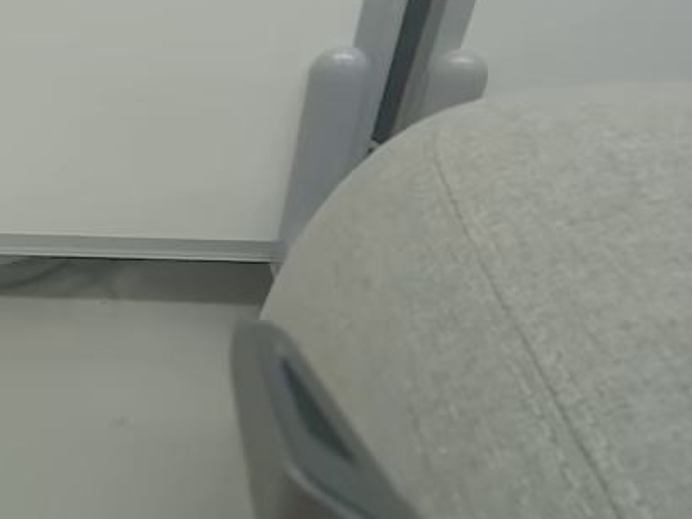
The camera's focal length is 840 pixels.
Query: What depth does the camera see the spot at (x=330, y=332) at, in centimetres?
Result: 27.4 centimetres
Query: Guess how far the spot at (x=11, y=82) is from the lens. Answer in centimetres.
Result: 55.5 centimetres
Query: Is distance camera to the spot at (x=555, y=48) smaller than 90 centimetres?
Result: Yes
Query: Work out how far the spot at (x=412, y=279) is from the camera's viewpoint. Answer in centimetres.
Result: 25.3 centimetres
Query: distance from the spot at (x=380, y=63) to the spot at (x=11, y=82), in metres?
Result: 0.259 metres
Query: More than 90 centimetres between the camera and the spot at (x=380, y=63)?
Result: No
